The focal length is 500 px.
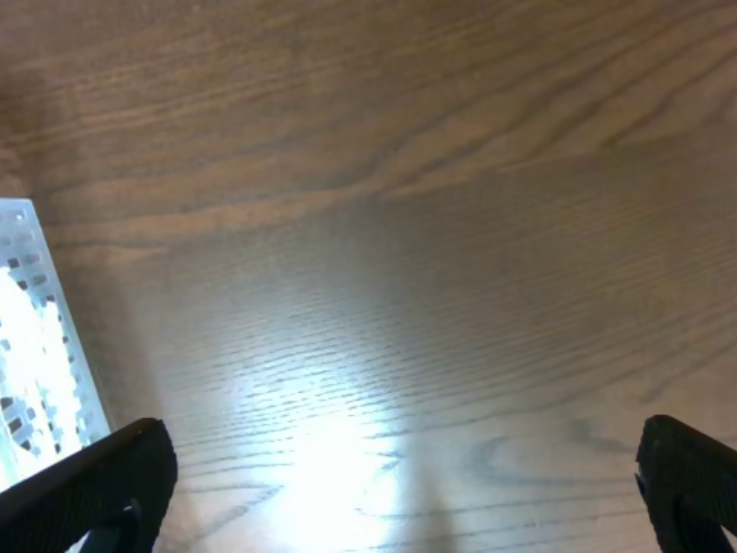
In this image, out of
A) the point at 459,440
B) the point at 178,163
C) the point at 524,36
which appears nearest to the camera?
the point at 524,36

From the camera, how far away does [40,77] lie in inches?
12.12

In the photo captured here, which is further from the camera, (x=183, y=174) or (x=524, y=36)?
(x=183, y=174)

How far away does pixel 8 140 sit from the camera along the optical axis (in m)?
0.32

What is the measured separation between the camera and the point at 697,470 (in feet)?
0.24

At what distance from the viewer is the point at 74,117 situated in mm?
312

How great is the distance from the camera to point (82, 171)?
1.045 feet

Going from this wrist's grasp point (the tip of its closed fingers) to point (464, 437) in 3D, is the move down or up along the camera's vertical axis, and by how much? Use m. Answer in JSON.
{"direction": "down", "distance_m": 0.079}

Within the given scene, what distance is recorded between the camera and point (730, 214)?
30.9cm

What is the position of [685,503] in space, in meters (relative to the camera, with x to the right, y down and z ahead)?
(0.052, 0.037, 0.078)

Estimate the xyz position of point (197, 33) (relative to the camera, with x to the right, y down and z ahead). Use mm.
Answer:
(-101, -144, 299)

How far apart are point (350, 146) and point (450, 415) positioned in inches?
7.59

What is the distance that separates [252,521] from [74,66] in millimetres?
323

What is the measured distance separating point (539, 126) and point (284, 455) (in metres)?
0.28

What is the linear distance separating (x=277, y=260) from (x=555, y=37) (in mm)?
219

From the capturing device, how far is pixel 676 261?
317 mm

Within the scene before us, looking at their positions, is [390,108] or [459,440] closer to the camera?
[390,108]

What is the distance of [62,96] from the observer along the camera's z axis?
0.31 metres

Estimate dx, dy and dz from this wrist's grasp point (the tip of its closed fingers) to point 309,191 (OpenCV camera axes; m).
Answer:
(-0.042, -0.088, 0.221)

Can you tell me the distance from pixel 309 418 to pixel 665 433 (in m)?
0.29

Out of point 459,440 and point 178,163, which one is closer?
point 178,163

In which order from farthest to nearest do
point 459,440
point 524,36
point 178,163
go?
point 459,440
point 178,163
point 524,36

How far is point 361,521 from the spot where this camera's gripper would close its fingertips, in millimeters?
306

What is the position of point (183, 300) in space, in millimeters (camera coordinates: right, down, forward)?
(-121, 16, 334)

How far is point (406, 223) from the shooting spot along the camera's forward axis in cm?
31.8

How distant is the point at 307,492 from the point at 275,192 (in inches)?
8.36

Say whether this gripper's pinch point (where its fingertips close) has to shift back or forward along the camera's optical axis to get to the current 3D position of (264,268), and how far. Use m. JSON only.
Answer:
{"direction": "forward", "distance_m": 0.232}
